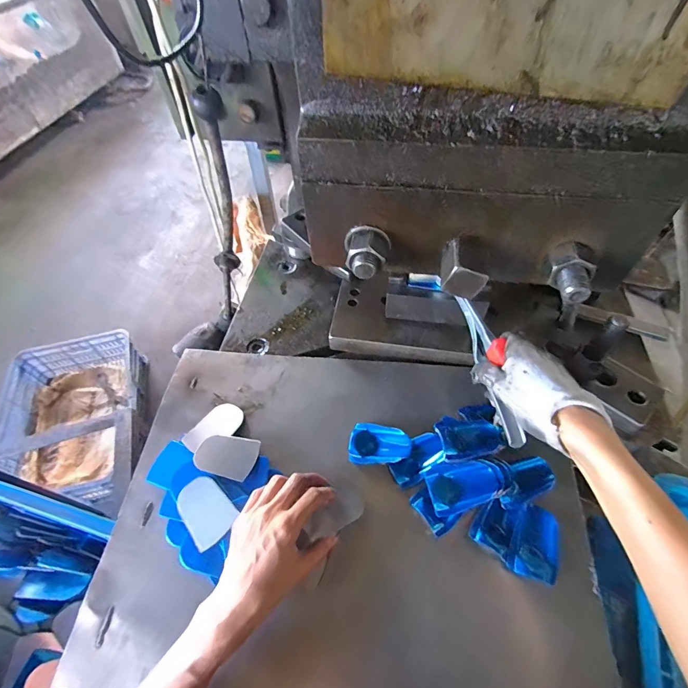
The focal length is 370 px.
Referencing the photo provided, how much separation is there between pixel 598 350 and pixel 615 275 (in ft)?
0.381

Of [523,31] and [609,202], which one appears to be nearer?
[523,31]

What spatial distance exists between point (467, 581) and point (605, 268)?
0.409 m

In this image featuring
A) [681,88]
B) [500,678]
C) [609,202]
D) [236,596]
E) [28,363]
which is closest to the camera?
[681,88]

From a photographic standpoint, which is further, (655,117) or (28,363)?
(28,363)

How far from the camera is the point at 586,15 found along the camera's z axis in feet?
0.608

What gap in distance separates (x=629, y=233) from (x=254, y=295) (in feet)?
1.486

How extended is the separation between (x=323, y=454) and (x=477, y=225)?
0.275 m

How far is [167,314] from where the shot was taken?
1.794m

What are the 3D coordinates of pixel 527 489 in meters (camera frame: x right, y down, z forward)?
(0.186, 0.148, 0.379)

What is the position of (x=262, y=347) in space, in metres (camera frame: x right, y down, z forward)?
(-0.110, 0.004, 0.509)

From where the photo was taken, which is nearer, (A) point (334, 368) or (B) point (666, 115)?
(B) point (666, 115)

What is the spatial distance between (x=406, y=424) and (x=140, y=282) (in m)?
1.810

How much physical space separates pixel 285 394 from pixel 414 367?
0.164m

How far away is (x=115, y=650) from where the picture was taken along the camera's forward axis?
332 mm

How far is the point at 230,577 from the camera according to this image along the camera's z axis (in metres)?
0.303

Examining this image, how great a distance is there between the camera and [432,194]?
0.258 metres

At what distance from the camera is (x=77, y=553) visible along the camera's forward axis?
0.472 metres

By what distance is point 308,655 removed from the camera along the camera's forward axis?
33.0 centimetres

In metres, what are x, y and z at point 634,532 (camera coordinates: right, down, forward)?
(0.183, 0.119, 0.235)

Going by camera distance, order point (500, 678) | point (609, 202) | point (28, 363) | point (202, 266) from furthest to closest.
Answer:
1. point (202, 266)
2. point (28, 363)
3. point (500, 678)
4. point (609, 202)

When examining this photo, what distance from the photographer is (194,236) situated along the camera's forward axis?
201.9cm

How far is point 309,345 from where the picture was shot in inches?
20.03
